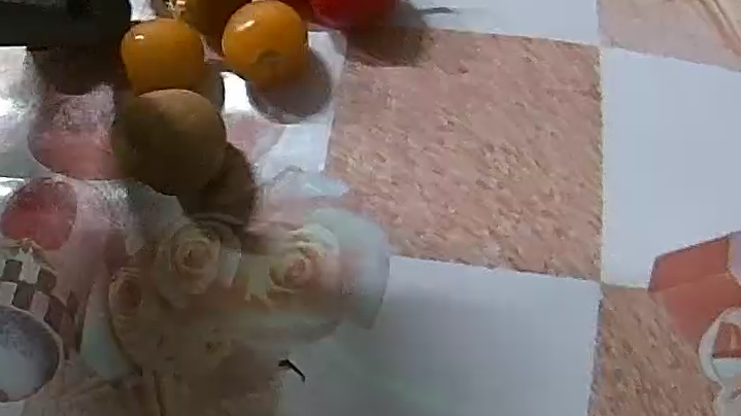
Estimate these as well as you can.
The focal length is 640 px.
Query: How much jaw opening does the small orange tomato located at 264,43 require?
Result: Roughly 2.1 centimetres.
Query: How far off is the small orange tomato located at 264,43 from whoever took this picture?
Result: 14.1 centimetres, roughly.
